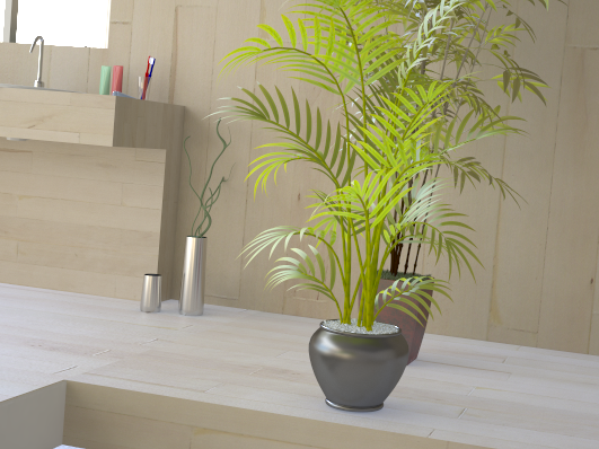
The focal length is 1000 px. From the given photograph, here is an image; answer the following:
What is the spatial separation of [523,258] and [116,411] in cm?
164

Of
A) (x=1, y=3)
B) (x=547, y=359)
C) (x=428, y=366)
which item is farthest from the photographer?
(x=1, y=3)

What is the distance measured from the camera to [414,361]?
10.4 feet

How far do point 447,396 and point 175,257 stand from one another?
162 centimetres

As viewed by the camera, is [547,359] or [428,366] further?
[547,359]

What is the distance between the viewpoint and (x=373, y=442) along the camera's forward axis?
238 cm

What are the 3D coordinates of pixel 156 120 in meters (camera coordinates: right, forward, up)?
(-0.53, 3.79, 0.39)

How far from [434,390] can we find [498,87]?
128cm

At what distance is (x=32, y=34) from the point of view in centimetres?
423

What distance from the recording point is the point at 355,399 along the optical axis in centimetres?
249

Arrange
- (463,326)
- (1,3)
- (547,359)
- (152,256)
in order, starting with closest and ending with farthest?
(547,359) → (463,326) → (152,256) → (1,3)

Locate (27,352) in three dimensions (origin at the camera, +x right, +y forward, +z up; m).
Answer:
(-0.78, 2.95, -0.37)

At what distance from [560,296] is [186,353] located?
4.48ft

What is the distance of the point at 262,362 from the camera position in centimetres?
302

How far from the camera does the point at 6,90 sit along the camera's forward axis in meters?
3.65

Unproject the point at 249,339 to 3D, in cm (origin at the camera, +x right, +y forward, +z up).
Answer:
(-16, 337, -38)

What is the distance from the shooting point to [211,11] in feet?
12.9

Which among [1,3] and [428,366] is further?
[1,3]

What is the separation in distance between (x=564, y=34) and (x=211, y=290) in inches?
65.9

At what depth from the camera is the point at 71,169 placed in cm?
403

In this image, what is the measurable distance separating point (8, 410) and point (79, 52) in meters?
2.07

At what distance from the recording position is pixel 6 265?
13.6 feet

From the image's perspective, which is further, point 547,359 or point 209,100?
point 209,100
